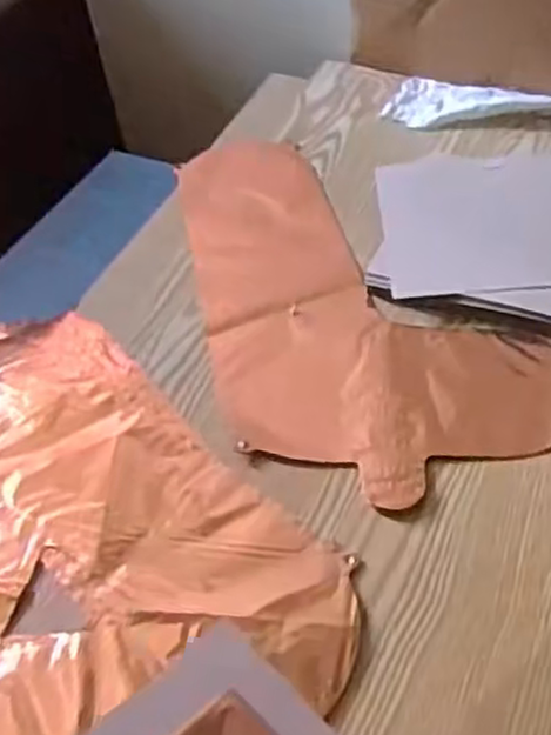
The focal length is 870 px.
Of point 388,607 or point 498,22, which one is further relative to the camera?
point 498,22

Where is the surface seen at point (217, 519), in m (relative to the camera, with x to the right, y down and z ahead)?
(-0.036, 0.097, 0.565)

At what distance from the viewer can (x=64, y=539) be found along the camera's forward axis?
0.57 m

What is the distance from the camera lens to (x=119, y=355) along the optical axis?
26.58 inches

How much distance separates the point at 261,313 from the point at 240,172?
18.5 centimetres

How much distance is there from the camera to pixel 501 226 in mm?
711

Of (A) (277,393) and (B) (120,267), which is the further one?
(B) (120,267)

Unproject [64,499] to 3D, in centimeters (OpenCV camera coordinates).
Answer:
(-13.8, 8.6, 59.5)

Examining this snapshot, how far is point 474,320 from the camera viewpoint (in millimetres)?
664

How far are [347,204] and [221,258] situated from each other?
0.13 metres

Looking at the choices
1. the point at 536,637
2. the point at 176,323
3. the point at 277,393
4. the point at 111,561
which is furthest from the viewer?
the point at 176,323

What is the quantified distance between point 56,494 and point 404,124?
495mm

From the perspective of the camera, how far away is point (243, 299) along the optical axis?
2.311 feet

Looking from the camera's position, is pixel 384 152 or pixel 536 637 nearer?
pixel 536 637

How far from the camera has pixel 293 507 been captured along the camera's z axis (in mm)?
564

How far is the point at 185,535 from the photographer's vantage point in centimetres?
56.1

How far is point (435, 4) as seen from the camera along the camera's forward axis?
0.84m

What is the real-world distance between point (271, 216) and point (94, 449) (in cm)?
27.4

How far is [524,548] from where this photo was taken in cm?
53.4

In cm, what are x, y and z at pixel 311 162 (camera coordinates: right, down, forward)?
(3.5, -19.4, 82.1)

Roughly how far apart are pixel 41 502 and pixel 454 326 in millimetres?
321

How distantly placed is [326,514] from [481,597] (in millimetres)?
110

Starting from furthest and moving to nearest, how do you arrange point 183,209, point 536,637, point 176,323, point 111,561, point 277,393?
point 183,209
point 176,323
point 277,393
point 111,561
point 536,637
